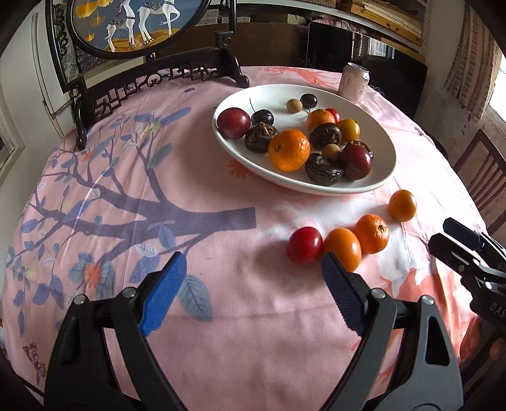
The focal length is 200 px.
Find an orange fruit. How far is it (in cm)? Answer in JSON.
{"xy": [288, 150], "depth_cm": 18.1}
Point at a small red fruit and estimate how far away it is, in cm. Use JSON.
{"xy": [304, 246], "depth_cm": 14.2}
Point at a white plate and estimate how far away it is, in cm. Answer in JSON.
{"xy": [271, 97], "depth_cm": 30.2}
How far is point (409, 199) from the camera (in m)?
0.163
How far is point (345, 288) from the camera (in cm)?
8.0
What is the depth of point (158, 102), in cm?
33.6
